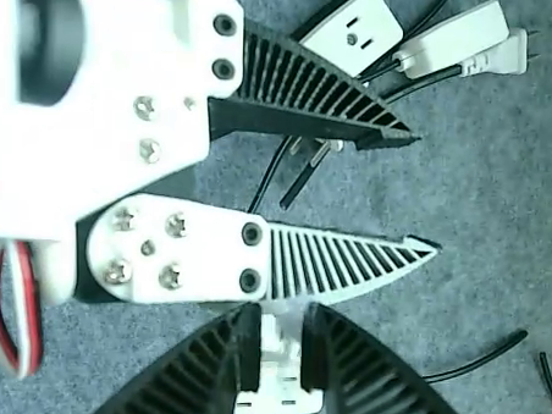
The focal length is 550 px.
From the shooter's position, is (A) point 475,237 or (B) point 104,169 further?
(A) point 475,237

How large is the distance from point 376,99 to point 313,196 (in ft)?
0.421

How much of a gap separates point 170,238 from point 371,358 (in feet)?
0.176

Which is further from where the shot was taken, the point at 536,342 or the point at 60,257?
the point at 536,342

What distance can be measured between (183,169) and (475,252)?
224 millimetres

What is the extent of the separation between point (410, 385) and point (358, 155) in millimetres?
200

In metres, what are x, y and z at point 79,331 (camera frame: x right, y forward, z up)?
(-0.092, 0.265, -0.059)

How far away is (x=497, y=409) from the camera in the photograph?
31.8 centimetres

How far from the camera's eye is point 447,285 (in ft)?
1.003

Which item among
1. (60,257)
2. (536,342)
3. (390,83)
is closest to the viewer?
(60,257)

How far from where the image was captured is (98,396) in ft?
0.877

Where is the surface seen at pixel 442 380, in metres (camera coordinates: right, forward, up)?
(0.095, 0.307, -0.099)

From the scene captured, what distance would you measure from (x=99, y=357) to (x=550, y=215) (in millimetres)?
261

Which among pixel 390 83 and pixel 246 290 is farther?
pixel 390 83

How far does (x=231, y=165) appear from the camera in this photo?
276 millimetres

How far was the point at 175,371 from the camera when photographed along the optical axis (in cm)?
10.5

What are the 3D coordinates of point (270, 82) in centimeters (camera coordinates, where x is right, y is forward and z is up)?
(-0.1, 14.9, 3.3)

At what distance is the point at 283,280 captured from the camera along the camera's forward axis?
0.144 metres

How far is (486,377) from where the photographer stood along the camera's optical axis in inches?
12.40

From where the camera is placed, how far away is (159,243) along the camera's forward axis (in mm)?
128

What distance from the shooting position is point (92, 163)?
4.67 inches

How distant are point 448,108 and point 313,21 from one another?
0.089 metres

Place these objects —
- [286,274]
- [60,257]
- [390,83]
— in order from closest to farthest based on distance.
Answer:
1. [60,257]
2. [286,274]
3. [390,83]
